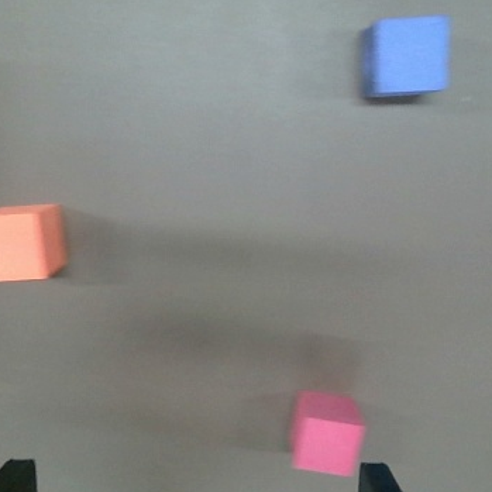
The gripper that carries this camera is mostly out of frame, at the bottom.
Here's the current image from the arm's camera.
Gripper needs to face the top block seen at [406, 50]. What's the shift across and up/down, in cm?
right: 15.2; up: 21.7

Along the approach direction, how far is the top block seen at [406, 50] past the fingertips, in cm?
30.6

